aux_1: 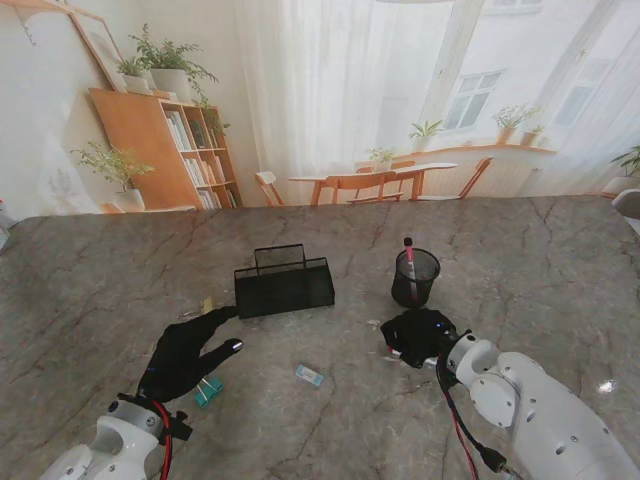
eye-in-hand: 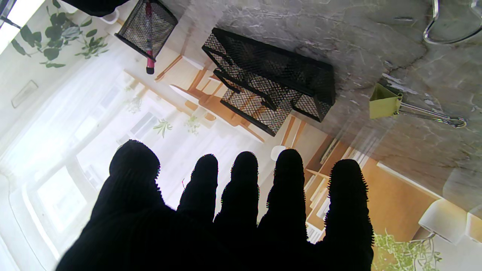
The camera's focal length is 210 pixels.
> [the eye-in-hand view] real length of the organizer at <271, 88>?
About 18.6 cm.
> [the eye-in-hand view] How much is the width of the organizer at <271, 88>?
About 11.7 cm.
